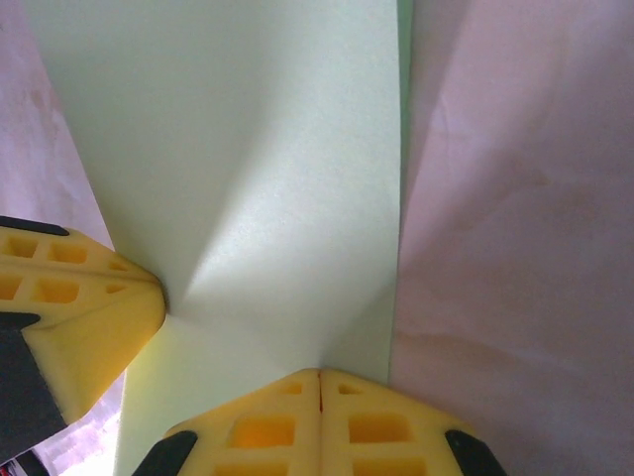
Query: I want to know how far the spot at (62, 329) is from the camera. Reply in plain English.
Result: Close to 93 millimeters.
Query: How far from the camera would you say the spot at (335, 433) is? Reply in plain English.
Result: Estimated at 63 millimeters.
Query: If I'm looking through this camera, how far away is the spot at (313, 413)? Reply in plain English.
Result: 70 millimeters, roughly.
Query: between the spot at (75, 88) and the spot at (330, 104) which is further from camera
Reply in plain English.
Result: The spot at (75, 88).
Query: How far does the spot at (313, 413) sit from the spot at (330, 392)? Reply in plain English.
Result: Estimated: 9 millimeters.
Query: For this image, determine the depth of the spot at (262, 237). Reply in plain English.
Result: I'd say 91 millimeters.
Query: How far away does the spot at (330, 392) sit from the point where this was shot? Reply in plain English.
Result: Maybe 77 millimeters.
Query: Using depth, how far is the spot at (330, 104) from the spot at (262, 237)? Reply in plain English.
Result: Best guess: 35 millimeters.
